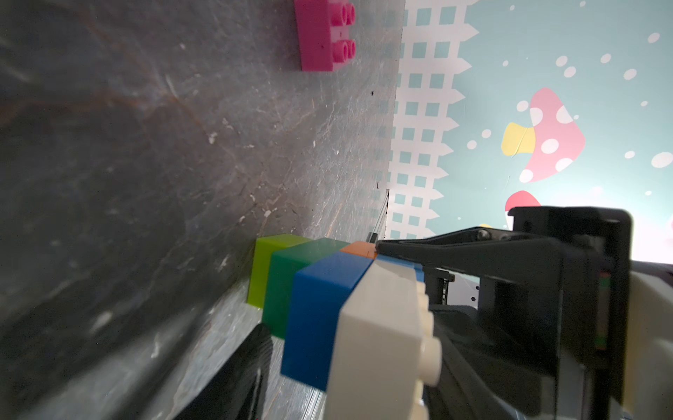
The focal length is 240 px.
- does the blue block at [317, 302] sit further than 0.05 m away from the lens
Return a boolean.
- True
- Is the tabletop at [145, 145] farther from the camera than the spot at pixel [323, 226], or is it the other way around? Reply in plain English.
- That's the spot at pixel [323, 226].
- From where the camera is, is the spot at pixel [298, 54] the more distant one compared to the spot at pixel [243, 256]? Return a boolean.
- True
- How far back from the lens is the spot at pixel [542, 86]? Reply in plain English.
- Around 0.492 m.
